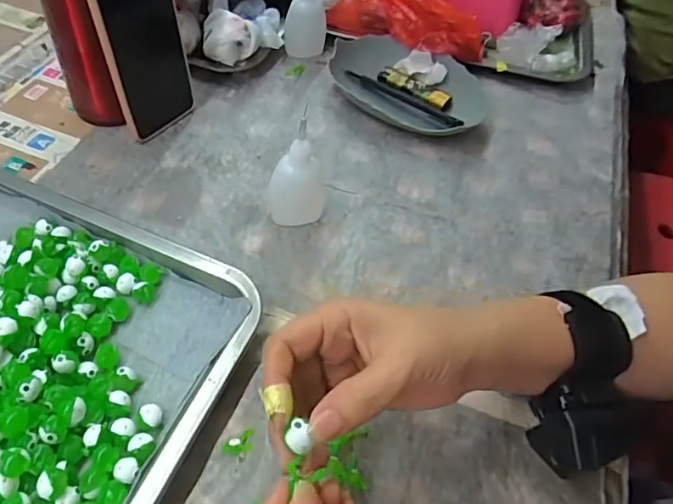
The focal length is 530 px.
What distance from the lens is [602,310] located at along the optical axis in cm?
32.5

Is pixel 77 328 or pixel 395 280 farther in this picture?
pixel 395 280

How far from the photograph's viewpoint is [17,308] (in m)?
0.314

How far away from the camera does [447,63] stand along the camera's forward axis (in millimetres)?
547

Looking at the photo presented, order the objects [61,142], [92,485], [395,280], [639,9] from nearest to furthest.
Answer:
[92,485]
[395,280]
[61,142]
[639,9]

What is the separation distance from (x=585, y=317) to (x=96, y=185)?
1.234 feet

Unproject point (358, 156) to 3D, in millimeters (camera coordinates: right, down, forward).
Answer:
(19, -90, 492)

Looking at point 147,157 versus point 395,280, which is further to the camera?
point 147,157

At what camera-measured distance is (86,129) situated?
18.78 inches

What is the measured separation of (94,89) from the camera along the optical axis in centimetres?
45.1

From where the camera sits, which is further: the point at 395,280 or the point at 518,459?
the point at 395,280

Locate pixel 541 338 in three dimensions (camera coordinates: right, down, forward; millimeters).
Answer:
(111, 47, 307)

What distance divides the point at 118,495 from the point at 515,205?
368mm

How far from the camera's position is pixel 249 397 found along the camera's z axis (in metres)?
0.338

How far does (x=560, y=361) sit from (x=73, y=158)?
41.1 cm

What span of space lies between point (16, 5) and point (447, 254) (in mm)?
587

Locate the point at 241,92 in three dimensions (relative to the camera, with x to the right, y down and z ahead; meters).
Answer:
(-0.100, -0.167, 0.532)

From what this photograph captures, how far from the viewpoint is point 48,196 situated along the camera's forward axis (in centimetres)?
39.3

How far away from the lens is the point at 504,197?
0.471 metres

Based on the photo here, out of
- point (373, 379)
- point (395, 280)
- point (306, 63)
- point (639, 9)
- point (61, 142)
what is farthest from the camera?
point (639, 9)

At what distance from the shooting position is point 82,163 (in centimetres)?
44.6

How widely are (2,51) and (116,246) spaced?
0.339 meters

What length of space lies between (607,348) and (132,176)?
372 millimetres
